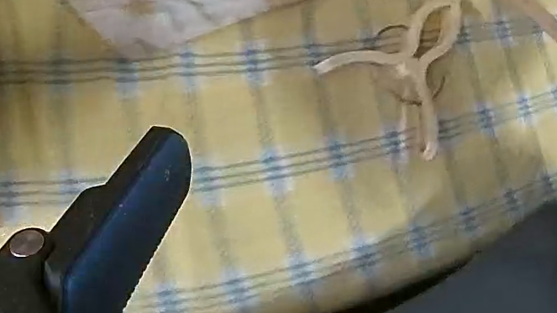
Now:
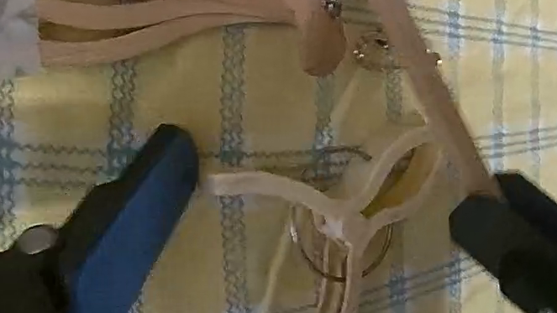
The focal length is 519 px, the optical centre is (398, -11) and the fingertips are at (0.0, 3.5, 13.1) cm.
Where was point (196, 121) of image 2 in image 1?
[345, 25]
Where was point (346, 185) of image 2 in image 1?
[402, 44]
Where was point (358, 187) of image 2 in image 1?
[407, 42]
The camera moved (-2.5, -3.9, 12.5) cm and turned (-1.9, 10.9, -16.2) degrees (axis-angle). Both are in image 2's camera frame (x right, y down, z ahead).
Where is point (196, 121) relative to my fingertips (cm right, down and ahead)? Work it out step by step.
Same point in image 1: (345, 25)
Lens distortion: too large to triangulate
Depth ~ 12.0 cm
Right of the camera ~ -5.1 cm
Down from the camera ~ 3.3 cm
Offset = (right, down, depth) - fingertips = (-5.1, 3.3, 12.0) - (0.0, 3.5, 13.1) = (-5.1, -0.2, -1.1) cm
Would closing now pinch that exact spot? no
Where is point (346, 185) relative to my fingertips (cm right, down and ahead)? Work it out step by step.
Same point in image 1: (402, 44)
Lens distortion: small
Corrected for the turn = (402, 44) rotated by (1.9, -10.9, 16.2) degrees = (290, 13)
Shift in y = 13 - 185 = -172 px
Pixels from centre = 13 - (-11) = 24 px
Depth = (focal length * move down - pixels from centre * move ahead) / shift = (519 * (-3.9) - 24 * 12.5) / (-172) = (-2024.1 - 300) / (-172) = -2324.1 / (-172) = 13.5 cm
Right of the camera ~ -1.4 cm
Down from the camera ~ 5.4 cm
Offset = (right, down, depth) - fingertips = (-1.4, 5.4, 13.5) - (0.0, 3.5, 13.1) = (-1.4, 1.9, 0.4) cm
Would closing now pinch that exact spot? no
